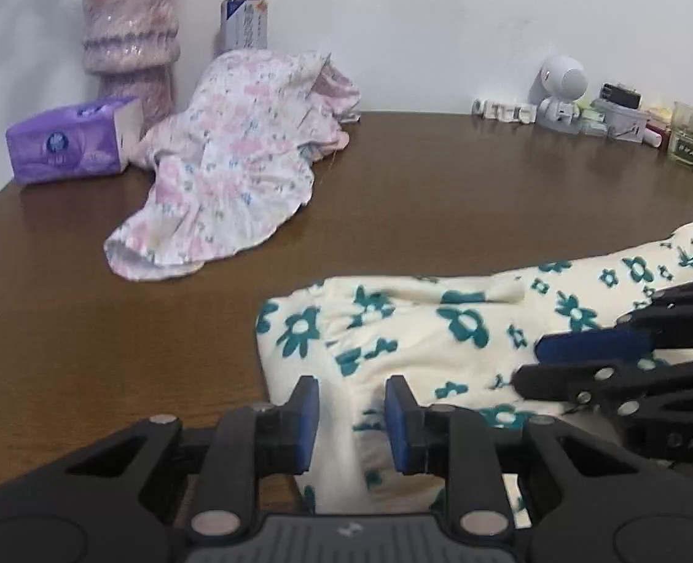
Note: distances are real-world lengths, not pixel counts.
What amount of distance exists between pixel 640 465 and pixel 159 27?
598mm

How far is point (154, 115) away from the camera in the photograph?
52.0 centimetres

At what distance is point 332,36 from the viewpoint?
614 mm

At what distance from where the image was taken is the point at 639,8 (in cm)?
64.7

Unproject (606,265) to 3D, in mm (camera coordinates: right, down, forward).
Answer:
(180, -11, 282)

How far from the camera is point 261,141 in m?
0.397

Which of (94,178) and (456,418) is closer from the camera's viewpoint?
(456,418)

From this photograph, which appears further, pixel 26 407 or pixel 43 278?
pixel 43 278

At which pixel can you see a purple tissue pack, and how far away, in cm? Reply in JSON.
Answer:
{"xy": [66, 142], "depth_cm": 38.5}

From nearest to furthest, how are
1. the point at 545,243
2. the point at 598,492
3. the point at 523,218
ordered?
the point at 598,492
the point at 545,243
the point at 523,218

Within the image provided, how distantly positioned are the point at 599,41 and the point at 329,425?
2.864 feet

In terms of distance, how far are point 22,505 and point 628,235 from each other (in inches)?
18.03

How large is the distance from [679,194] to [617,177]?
0.337ft

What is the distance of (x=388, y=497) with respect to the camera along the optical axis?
0.135 meters

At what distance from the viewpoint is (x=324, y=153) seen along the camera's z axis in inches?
18.44

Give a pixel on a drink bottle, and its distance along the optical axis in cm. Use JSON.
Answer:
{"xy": [244, 16], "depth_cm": 50.8}

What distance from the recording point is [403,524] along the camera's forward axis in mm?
60

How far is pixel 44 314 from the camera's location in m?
0.242

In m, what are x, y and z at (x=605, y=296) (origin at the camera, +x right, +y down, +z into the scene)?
(0.168, 0.010, 0.265)

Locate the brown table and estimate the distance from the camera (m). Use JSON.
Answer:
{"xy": [44, 329], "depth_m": 0.230}
